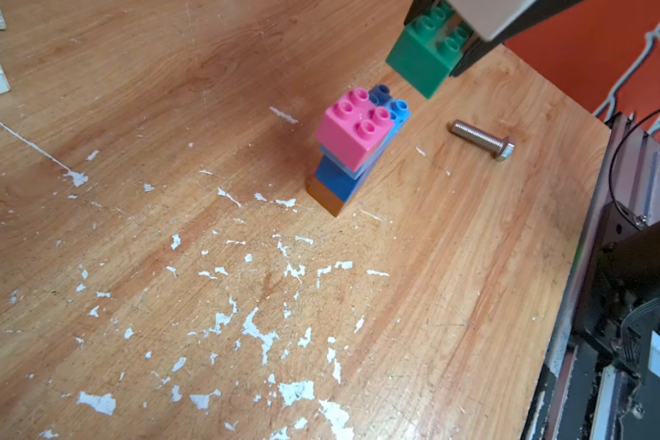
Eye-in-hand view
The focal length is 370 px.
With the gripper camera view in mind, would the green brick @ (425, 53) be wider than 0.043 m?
No.
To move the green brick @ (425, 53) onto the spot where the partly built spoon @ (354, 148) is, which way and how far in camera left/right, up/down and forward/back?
0.021 m to the left; 0.020 m down; 0.059 m forward.
